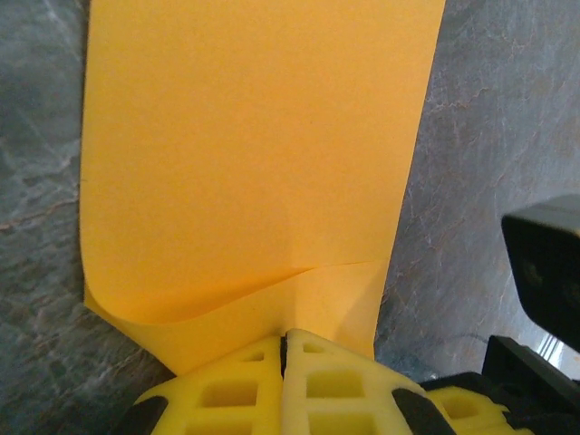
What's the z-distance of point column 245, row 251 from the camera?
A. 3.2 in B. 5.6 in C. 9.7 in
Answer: A. 3.2 in
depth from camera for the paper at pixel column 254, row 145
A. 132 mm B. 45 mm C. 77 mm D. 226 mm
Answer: C. 77 mm
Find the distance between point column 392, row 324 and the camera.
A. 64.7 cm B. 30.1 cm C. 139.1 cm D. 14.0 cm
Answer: D. 14.0 cm
